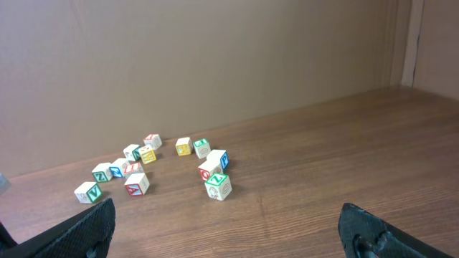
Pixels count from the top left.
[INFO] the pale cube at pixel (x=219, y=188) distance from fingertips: 283 millimetres
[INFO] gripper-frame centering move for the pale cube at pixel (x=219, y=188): left: 14 millimetres / down: 170 millimetres
